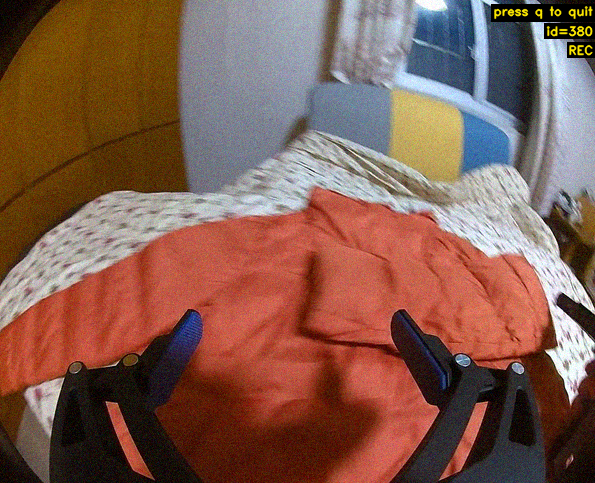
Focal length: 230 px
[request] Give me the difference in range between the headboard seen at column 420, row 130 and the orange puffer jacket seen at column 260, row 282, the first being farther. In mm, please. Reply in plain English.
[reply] It's 591 mm farther away.
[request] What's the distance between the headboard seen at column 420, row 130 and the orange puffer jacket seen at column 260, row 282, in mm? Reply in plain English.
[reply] I get 1008 mm.
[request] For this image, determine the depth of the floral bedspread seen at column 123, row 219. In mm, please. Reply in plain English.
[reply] It's roughly 410 mm from the lens.
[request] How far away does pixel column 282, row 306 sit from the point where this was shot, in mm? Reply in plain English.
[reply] Maybe 206 mm.
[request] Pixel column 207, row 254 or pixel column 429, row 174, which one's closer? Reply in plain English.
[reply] I'd say pixel column 207, row 254.
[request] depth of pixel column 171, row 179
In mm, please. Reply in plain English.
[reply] The depth is 1370 mm.
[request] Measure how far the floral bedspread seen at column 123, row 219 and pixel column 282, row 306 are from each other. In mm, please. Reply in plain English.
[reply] Best guess: 449 mm.
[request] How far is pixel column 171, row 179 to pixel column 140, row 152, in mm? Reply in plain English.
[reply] roughly 367 mm
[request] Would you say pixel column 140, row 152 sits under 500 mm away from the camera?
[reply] Nope
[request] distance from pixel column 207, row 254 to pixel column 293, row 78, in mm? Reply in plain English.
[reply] Estimated: 1258 mm.
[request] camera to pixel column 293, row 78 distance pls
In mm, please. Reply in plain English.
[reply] Approximately 1050 mm.
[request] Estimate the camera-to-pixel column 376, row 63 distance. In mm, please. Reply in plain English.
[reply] Pixel column 376, row 63 sits about 797 mm away.
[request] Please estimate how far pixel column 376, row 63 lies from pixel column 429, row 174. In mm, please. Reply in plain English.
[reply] I get 611 mm.
